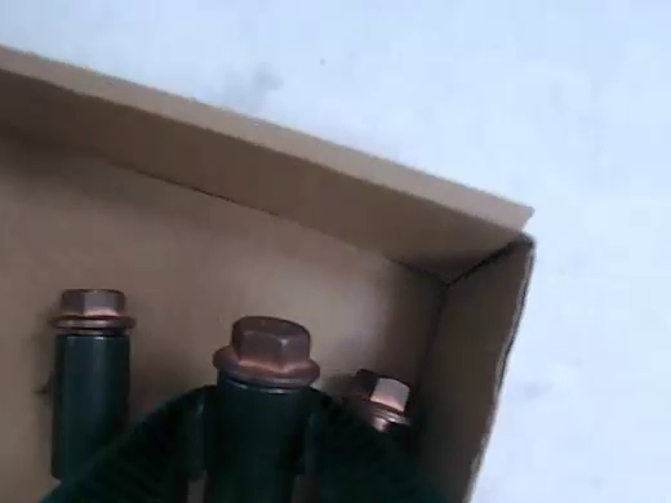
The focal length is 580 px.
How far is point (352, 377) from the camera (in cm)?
15.5
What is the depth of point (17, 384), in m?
0.16
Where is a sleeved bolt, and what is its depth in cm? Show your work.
Pixel: (267, 356)
Endpoints: (208, 465), (294, 472)
Size in the image = √((294 - 208)² + (472 - 465)²) = 86 px
Physical size ≈ 1.8 cm
Depth = focal length × physical size / size in the image = 580 × 1.8 / 86 = 12.1 cm
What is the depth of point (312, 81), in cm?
17.0
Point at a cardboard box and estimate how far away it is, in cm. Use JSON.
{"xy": [232, 142], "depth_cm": 12.3}
